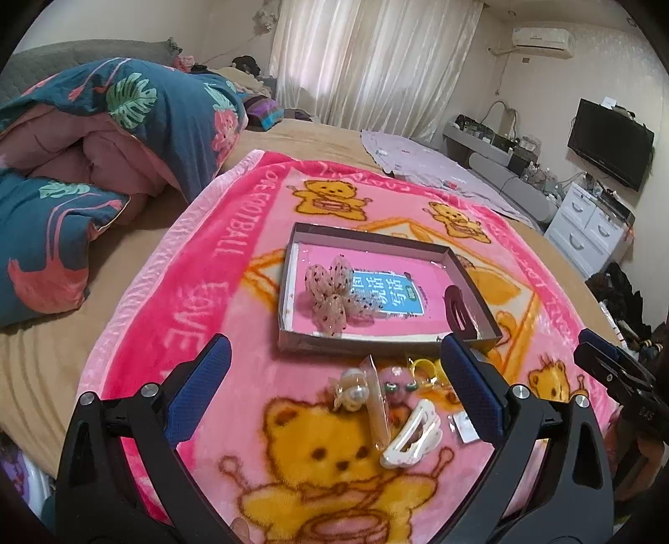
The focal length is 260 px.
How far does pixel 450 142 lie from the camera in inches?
102.61

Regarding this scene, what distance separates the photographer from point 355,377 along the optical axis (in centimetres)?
22.3

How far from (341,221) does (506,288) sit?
394mm

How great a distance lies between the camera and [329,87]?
2189mm

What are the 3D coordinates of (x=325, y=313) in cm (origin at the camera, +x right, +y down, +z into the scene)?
(-0.9, 5.5, 30.0)

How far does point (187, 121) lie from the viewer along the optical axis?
349 mm

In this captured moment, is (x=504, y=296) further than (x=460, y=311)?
Yes

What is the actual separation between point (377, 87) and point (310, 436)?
9.511ft

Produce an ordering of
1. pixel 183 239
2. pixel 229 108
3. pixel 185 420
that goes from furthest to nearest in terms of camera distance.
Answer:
pixel 229 108, pixel 183 239, pixel 185 420

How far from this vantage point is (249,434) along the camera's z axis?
188 mm

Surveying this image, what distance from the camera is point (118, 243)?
35.1 centimetres

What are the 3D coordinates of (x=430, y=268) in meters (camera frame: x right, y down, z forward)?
(0.182, 0.003, 0.462)

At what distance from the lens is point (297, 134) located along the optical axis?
114.4 cm

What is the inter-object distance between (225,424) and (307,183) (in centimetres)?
58.3

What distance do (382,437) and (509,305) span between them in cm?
39.8

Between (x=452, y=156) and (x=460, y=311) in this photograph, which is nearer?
(x=460, y=311)

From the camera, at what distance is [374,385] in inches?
8.42

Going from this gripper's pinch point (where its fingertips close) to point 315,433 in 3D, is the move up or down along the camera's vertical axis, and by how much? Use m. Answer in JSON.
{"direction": "down", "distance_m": 0.118}

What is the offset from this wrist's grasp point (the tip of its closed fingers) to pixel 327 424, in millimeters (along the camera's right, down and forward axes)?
(-5, 114, 80)

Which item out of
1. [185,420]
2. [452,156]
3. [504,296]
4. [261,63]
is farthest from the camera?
[452,156]

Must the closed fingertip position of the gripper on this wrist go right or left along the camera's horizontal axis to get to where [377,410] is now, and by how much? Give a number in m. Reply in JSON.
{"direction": "right", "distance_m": 0.039}

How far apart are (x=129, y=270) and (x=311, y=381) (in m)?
0.329

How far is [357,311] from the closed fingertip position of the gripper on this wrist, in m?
0.188

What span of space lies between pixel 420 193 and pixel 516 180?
61.90 inches

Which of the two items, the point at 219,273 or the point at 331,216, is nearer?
the point at 219,273

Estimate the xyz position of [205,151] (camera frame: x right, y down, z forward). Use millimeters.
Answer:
(-253, -228, 426)

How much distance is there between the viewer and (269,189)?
578 mm
